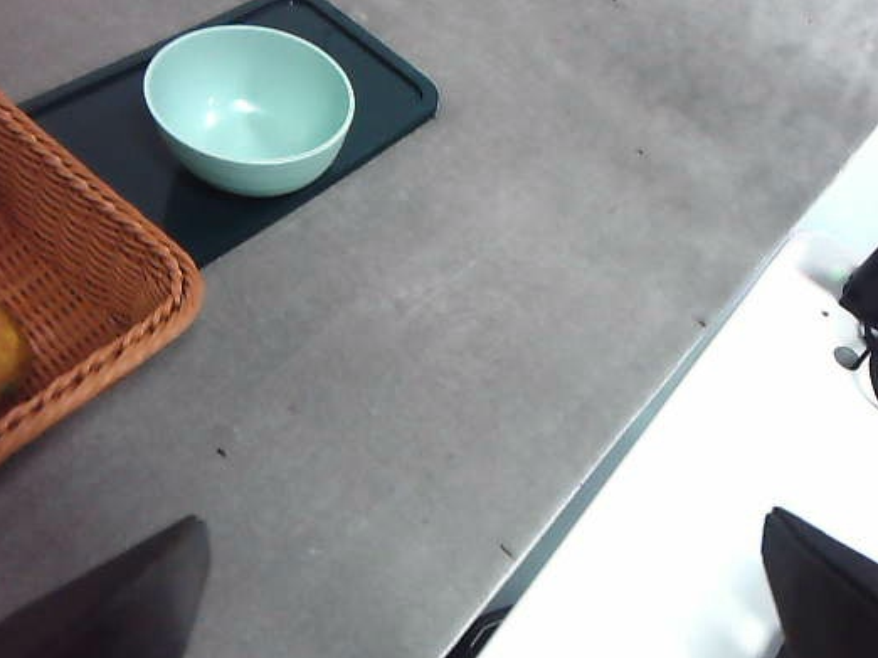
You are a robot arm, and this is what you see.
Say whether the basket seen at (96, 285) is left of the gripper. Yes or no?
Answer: Yes
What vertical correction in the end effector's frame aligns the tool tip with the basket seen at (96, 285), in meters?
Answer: Down by 0.041m
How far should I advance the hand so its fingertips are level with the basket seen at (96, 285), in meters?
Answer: Roughly 0.293m
